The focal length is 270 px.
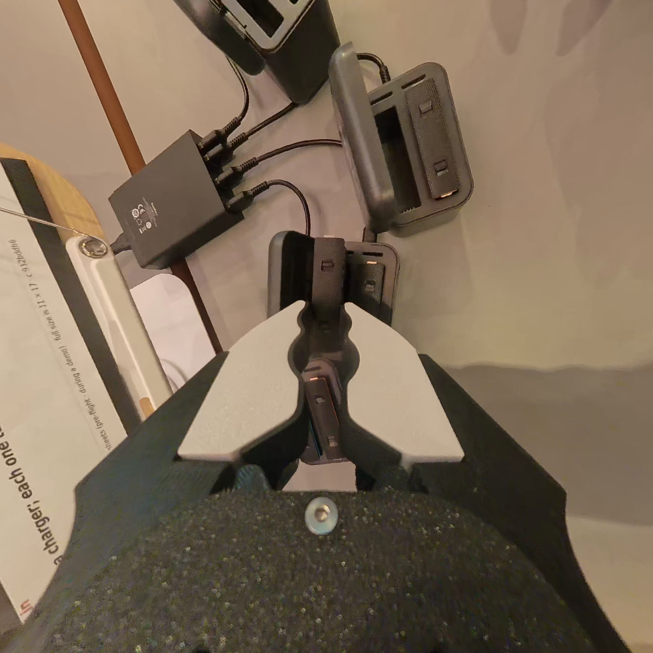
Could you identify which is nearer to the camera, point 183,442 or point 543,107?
point 183,442

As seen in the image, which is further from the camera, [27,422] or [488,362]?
[488,362]

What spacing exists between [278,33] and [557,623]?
247 millimetres

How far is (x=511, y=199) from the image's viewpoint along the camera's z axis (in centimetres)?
18.3

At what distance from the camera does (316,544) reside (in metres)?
0.045

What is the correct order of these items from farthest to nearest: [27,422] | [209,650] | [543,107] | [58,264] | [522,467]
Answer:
[543,107] → [58,264] → [27,422] → [522,467] → [209,650]

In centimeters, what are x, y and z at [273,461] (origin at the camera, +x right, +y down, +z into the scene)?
(-1.3, 3.4, 6.9)

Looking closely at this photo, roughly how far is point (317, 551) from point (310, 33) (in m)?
0.240

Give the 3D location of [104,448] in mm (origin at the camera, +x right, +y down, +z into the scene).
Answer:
(-114, 63, 140)

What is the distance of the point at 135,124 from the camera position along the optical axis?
24.9cm

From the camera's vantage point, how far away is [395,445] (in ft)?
0.214

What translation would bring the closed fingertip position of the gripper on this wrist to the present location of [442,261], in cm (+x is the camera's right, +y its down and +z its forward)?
(8.6, -3.8, 5.6)

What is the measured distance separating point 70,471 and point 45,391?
0.040 metres

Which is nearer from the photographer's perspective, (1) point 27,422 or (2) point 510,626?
(2) point 510,626

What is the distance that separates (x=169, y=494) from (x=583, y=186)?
0.255 metres

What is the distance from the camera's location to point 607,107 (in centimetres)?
16.2

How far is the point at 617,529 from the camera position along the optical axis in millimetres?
195

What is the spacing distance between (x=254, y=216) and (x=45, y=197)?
12.7 cm

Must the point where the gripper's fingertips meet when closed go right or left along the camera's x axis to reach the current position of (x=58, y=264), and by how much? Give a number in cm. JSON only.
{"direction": "left", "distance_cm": 14.3}

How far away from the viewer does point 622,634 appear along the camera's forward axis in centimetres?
20.4

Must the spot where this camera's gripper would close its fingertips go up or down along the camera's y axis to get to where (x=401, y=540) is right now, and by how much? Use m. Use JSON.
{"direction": "down", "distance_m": 0.045}

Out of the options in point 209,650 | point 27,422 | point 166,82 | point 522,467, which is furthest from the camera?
point 166,82

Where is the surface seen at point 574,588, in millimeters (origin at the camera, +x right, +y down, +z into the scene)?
(40, 43, 45)

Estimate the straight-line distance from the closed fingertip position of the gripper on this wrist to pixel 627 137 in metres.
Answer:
0.207

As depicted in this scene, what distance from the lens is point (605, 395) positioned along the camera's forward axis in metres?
0.185

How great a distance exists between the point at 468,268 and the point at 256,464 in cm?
19.1

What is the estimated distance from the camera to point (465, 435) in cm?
6.8
